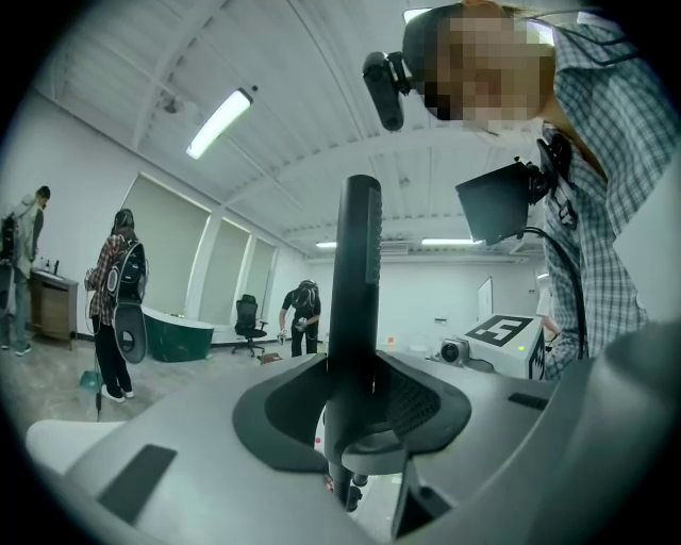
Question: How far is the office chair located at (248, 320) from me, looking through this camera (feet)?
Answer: 10.2 feet

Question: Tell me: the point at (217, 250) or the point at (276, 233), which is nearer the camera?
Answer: the point at (217, 250)

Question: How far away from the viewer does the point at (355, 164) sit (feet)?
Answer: 6.5 feet

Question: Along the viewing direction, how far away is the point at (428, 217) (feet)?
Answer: 9.4 feet

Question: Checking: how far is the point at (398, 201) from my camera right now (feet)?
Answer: 8.6 feet

